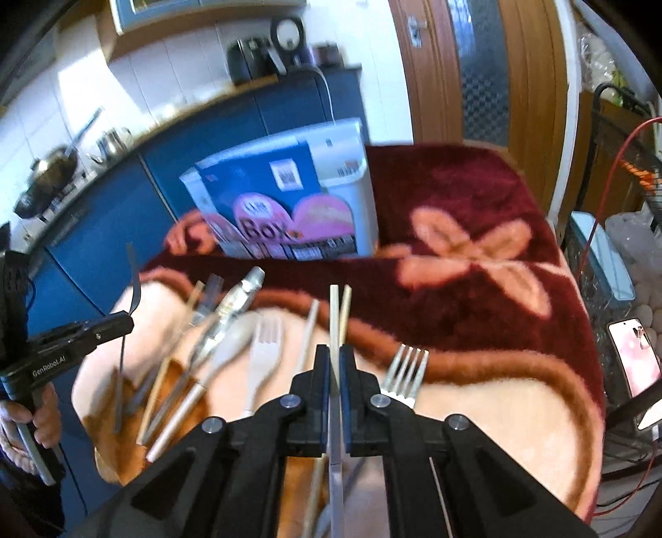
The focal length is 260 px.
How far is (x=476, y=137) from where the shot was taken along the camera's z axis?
100.2 cm

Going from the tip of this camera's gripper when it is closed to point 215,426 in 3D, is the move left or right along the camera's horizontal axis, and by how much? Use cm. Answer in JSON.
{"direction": "left", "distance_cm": 3.5}

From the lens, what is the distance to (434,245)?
247 millimetres

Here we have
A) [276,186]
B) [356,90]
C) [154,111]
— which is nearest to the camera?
[276,186]

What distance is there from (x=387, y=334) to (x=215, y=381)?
0.139 m

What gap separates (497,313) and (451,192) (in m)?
0.179

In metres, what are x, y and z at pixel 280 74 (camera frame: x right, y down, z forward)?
(-0.230, -0.955, 0.824)

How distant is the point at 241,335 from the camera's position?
0.196 m

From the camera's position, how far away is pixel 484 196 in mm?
257

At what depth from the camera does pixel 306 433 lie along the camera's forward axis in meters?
0.065

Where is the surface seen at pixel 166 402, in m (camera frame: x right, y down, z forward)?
(-0.141, 0.099, 0.168)

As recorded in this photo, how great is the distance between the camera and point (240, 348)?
18.9cm

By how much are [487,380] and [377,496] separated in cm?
9.8

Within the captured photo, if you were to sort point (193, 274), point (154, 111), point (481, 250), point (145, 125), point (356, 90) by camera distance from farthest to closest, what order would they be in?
point (356, 90) → point (154, 111) → point (145, 125) → point (193, 274) → point (481, 250)

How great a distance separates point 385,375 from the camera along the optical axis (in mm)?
155

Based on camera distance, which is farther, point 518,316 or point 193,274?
point 193,274

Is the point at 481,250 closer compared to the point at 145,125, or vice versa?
the point at 481,250

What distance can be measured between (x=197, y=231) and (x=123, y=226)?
419 millimetres

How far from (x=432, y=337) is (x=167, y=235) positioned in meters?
0.791

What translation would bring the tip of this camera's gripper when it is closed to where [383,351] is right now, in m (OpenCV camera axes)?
(0.034, 0.007, 0.038)

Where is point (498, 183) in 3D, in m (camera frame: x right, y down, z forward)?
(0.225, -0.141, 0.268)

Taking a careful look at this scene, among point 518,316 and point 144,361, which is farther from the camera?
point 144,361

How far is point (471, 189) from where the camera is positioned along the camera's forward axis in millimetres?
271

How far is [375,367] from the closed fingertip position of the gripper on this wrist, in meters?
0.046

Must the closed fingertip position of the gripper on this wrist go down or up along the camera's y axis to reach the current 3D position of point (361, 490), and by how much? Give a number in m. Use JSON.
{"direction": "down", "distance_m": 0.079}

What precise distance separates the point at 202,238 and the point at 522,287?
0.414 m

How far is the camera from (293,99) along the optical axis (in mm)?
843
